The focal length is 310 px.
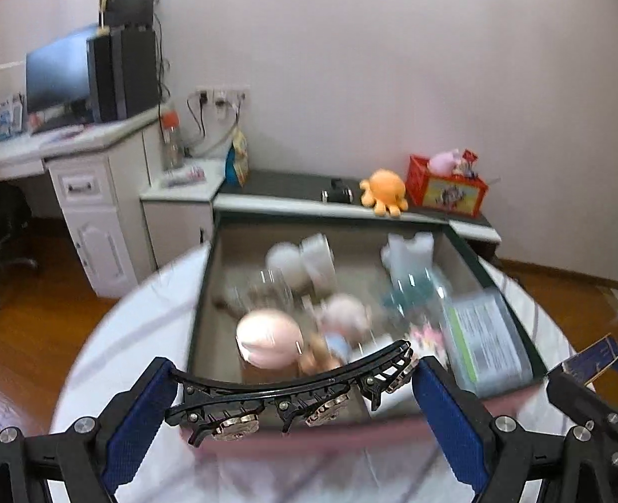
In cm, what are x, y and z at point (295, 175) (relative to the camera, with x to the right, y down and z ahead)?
(-5.9, -34.3, 136.4)

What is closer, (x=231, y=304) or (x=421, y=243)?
(x=231, y=304)

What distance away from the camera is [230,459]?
0.563 ft

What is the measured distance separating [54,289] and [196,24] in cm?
142.5

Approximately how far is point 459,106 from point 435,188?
1.425 ft

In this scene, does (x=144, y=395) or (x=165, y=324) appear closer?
(x=144, y=395)

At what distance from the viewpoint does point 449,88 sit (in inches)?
44.87

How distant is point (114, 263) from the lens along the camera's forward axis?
3.477 ft

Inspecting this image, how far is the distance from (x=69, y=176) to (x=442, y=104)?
1530mm

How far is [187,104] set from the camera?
1198 mm

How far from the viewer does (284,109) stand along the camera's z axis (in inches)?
48.62

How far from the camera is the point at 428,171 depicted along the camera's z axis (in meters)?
1.176

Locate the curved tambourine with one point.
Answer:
(294,395)

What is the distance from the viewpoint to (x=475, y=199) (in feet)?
3.942

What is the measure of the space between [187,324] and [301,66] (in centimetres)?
120.8

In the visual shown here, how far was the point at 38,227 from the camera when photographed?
1506mm

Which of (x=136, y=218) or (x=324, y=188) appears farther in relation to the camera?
(x=324, y=188)

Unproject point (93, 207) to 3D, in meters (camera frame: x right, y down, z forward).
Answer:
(-0.762, -0.171, 0.900)
